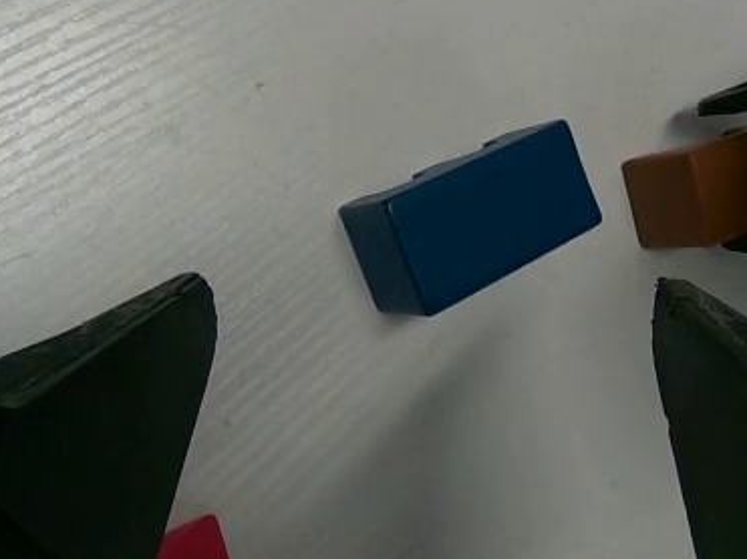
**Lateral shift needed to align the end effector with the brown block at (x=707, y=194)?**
Right: 8 cm

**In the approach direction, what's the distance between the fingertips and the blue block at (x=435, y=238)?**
3 cm

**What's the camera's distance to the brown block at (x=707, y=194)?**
23 cm

